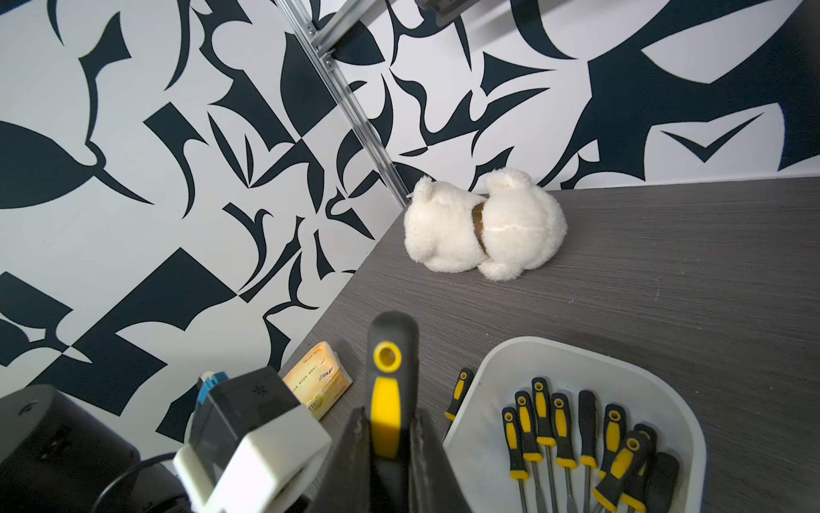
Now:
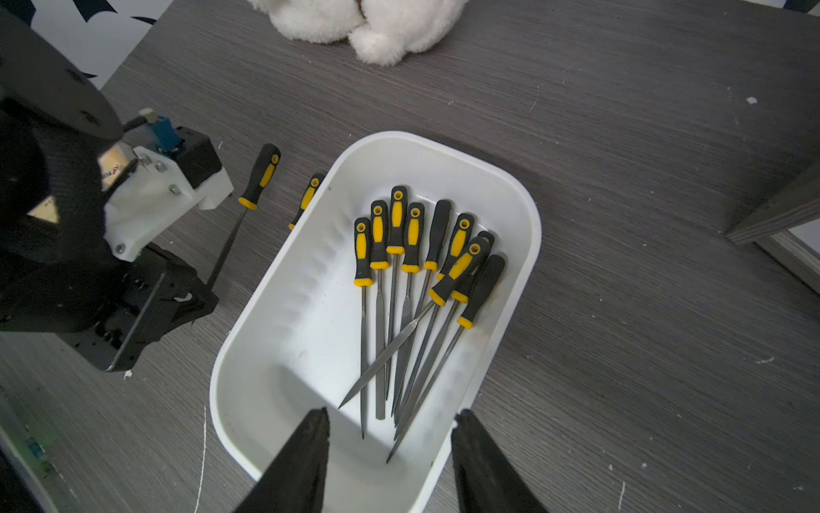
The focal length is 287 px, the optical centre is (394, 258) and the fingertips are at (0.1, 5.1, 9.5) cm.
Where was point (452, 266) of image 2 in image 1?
[612, 463]
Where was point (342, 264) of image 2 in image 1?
[495, 452]
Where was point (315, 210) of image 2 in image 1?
[469, 404]
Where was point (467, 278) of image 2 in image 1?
[635, 479]
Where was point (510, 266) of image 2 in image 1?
[685, 467]
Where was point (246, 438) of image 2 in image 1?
out of view
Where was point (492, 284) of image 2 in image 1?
[670, 490]
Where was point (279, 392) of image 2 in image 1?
out of view
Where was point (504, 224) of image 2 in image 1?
[661, 417]
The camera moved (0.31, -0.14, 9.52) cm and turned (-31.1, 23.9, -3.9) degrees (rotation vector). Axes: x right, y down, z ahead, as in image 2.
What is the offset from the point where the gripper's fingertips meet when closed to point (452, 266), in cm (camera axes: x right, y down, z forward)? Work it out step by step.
Same point in image 1: (612, 463)
Lens distortion: small, but non-square pixels can throw off triangulation
Depth: about 24.1 cm
Right of the camera = (x - centre x) * depth / focal length = (452 - 394) * 24.1 / 287 = 4.9 cm
Down from the camera = (y - centre y) * depth / focal length = (266 - 258) * 24.1 / 287 = 0.7 cm
From the fingertips = (right, down, depth) - fingertips = (4.9, 0.7, 24.1) - (0.1, 5.1, 9.5) = (4.8, -4.4, 14.6) cm
Would closing now pinch that exact spot? no
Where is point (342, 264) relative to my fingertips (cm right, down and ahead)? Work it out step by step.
Same point in image 1: (495, 452)
Lens distortion: small, but non-square pixels can throw off triangulation
Depth: about 27.1 cm
Right of the camera = (x - centre x) * depth / focal length = (342 - 394) * 27.1 / 287 = -4.9 cm
Down from the camera = (y - centre y) * depth / focal length = (264 - 258) * 27.1 / 287 = 0.6 cm
From the fingertips = (right, down, depth) - fingertips = (-4.9, 0.6, 27.1) - (0.1, 5.1, 9.5) = (-5.0, -4.5, 17.6) cm
Would closing now pinch that exact spot? no
